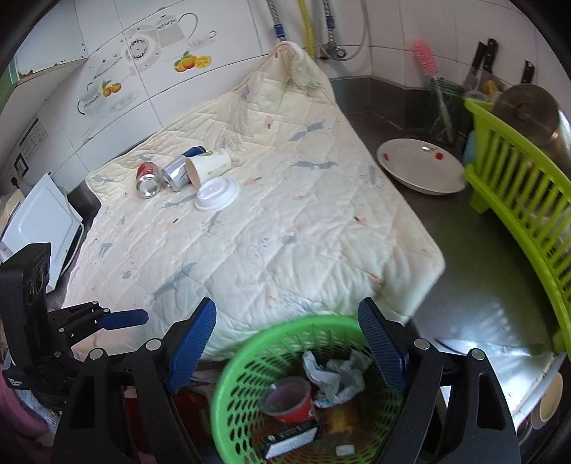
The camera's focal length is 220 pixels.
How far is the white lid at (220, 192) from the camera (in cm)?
42.2
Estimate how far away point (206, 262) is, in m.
0.31
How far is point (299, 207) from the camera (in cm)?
34.0
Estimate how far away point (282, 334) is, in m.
0.27
